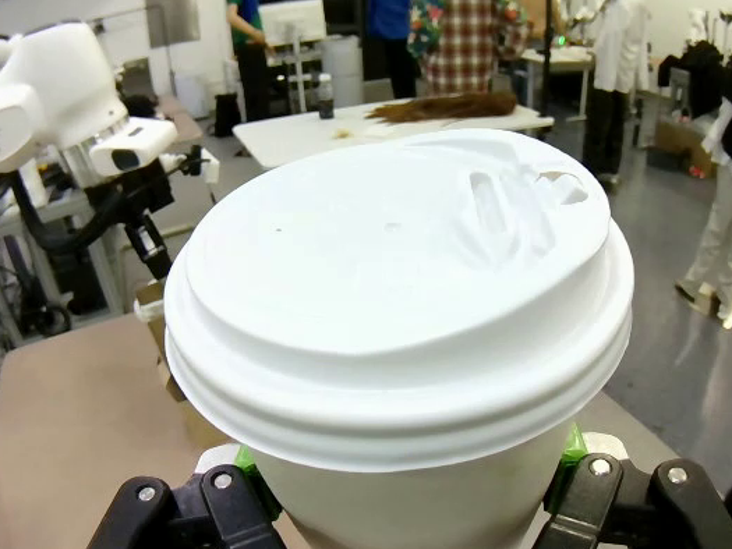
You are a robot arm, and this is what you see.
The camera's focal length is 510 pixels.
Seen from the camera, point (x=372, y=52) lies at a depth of 552 centimeters.
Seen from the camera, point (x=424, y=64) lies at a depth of 244 centimeters.
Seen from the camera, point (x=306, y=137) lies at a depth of 177 centimeters.
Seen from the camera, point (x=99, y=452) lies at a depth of 63 centimeters.
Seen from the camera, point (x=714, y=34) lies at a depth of 395 centimeters.
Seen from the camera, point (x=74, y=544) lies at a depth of 50 centimeters.
